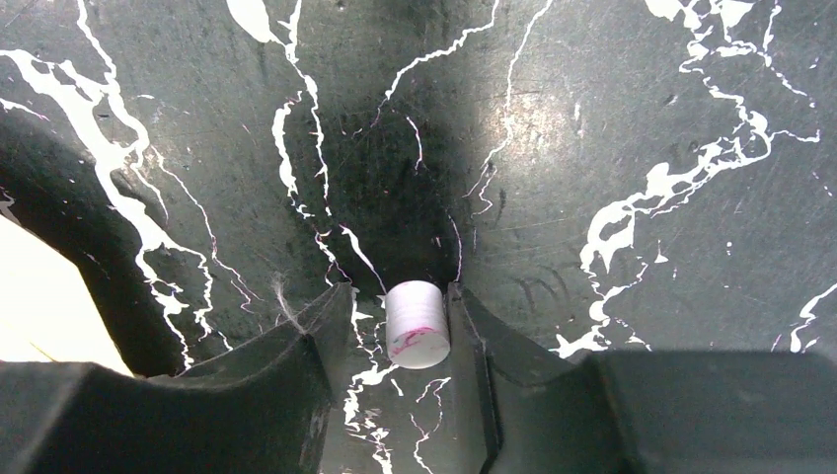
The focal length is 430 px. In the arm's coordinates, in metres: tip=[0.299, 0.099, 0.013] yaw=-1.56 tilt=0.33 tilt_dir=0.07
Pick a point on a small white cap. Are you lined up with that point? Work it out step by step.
Small white cap: pixel (417, 323)
Where the gripper would land: (396, 292)
Offset right in the image ≈ 0.008 m
Offset up in the image ≈ 0.002 m
Image right, in the arm's axes = (cos(yaw), sin(yaw)) = (cos(-1.56), sin(-1.56)) = (0.011, -1.000)
Image up, in the arm's axes = (-sin(yaw), cos(yaw)) = (1.000, 0.011)
Move = offset right * image right + offset up * image up = 0.008 * (0.011, -1.000) + 0.002 * (1.000, 0.011) = (0.002, -0.008) m
New position = tip + move = (0.299, 0.099) + (0.002, -0.008) = (0.301, 0.091) m
Length of the move = sqrt(0.002^2 + (-0.008)^2) = 0.008 m
Lined up (within 0.02 m)? 0.008 < 0.02, so yes
